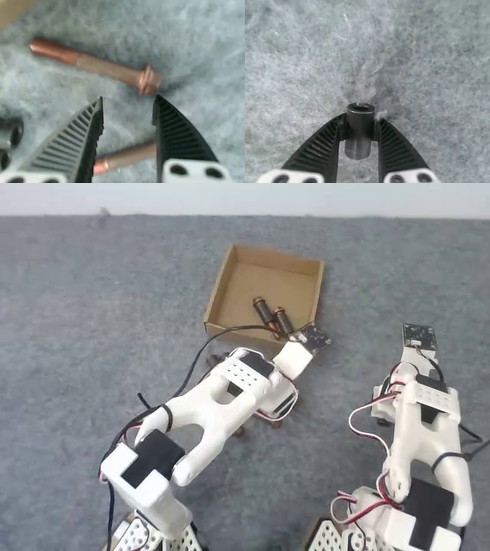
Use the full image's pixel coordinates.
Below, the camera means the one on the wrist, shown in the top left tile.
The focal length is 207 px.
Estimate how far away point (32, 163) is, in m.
0.082
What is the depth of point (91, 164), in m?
0.100
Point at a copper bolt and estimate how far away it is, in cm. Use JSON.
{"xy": [94, 64], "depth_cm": 12.9}
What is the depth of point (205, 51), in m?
0.128
